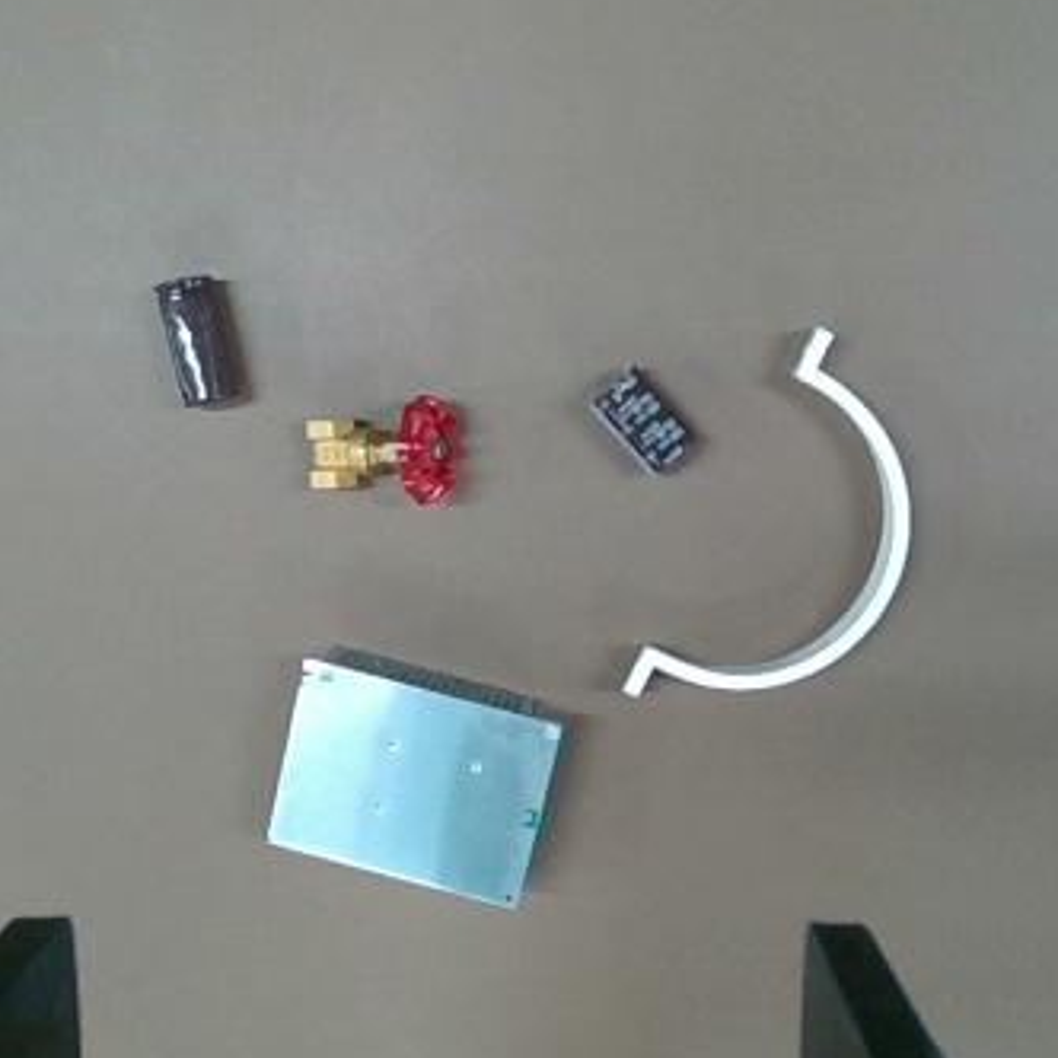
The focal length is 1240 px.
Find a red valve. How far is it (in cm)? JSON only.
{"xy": [425, 438], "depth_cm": 58.1}
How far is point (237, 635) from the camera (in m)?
0.643
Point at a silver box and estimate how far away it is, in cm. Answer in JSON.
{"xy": [419, 772], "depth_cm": 60.4}
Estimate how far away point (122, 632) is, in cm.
64.8
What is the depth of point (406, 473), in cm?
58.2
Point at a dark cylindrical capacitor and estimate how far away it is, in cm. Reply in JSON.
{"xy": [192, 304], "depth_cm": 59.9}
